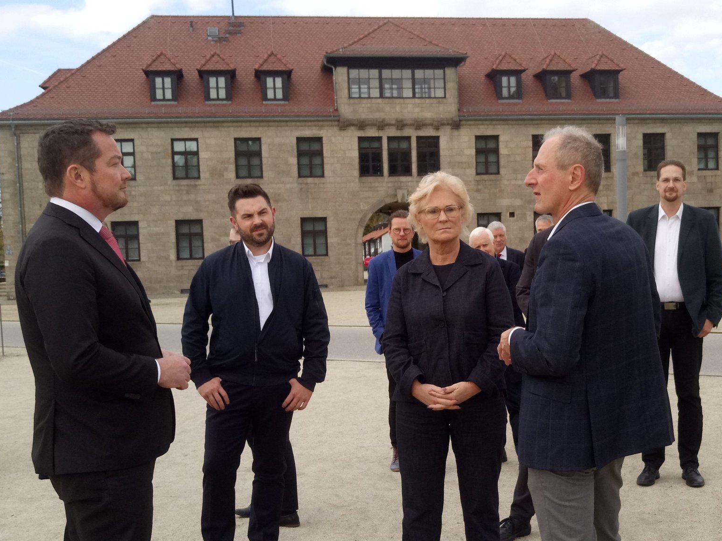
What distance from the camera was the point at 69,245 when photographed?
7.89 ft

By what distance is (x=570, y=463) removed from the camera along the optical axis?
2.52 meters

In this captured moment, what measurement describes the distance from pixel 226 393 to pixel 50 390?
1550 mm

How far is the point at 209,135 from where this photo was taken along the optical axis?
29819 millimetres

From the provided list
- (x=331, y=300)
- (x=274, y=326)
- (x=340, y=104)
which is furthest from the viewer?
(x=340, y=104)

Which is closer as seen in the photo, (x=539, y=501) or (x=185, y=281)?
(x=539, y=501)

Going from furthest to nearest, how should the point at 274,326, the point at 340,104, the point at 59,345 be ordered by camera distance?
the point at 340,104 → the point at 274,326 → the point at 59,345

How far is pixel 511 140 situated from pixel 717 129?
10.2m

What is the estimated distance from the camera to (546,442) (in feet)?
8.43

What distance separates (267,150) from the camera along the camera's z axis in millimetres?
30190

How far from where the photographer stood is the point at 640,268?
2620 millimetres

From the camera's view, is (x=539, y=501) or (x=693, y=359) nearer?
(x=539, y=501)

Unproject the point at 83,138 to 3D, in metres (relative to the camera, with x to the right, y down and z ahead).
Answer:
(-1.06, -0.50, 2.56)

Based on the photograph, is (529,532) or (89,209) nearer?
(89,209)

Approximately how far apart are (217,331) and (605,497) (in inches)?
94.3

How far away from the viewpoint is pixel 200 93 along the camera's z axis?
100.0ft

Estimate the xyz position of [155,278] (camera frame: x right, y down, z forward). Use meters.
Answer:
(-9.24, 0.37, 30.07)

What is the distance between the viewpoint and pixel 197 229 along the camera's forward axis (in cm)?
3036

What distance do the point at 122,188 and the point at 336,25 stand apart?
3436cm

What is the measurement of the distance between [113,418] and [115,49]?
33.2 m

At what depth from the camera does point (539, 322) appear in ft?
8.43

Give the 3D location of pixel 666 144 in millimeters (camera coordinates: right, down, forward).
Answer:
(14560, -5996, 31731)

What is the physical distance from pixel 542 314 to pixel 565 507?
76 centimetres
